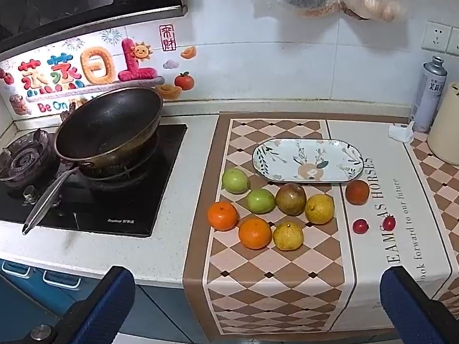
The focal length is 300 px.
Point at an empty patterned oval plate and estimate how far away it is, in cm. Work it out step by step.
Position in the image: (310, 159)
Edges: (252, 160), (363, 162)
Span in pixels = sqrt((363 - 252)^2 + (162 - 160)^2) = 111 px
Real span ≈ 27.7 cm
Depth = focal length * real span / span in pixels = 300 * 27.7 / 111 = 74.9 cm
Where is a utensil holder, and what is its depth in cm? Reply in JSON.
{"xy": [458, 131], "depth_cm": 66.4}
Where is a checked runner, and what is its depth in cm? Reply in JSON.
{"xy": [273, 277], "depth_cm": 53.7}
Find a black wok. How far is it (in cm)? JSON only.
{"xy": [109, 130], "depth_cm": 76.5}
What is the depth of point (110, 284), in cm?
9.4
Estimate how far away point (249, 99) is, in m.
0.890
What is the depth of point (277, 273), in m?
0.543
